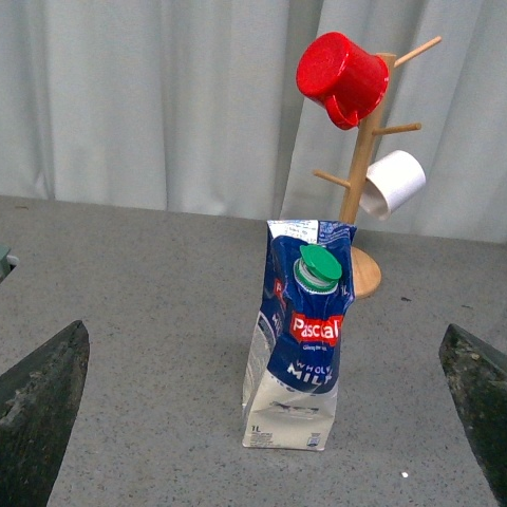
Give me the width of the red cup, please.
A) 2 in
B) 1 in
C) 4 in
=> C
